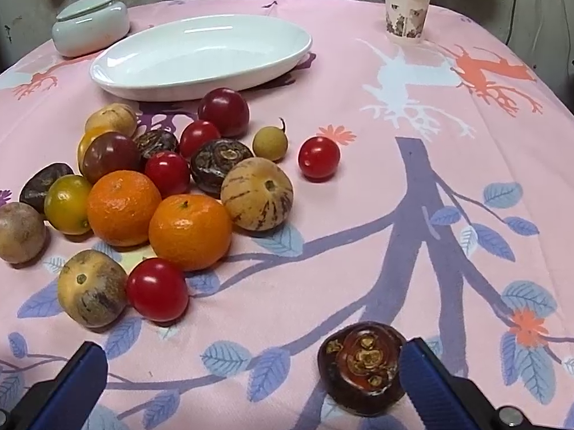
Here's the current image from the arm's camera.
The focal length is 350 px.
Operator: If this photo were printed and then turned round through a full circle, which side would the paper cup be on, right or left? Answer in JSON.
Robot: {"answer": "right"}
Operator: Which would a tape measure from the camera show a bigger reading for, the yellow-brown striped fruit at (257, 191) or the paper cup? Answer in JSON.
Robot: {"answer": "the paper cup"}
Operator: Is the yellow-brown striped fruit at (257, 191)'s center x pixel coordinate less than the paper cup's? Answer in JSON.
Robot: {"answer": "yes"}
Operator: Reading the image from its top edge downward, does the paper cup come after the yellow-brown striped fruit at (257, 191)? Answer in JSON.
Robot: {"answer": "no"}
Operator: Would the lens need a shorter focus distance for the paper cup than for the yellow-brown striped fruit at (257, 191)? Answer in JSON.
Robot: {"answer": "no"}
